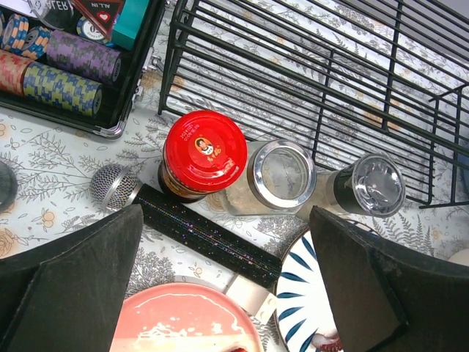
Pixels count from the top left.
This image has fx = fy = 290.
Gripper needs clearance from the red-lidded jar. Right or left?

right

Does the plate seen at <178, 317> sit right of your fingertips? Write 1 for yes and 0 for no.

0

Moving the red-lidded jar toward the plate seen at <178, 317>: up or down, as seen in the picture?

down

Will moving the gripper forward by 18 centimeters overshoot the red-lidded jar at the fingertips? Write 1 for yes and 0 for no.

1

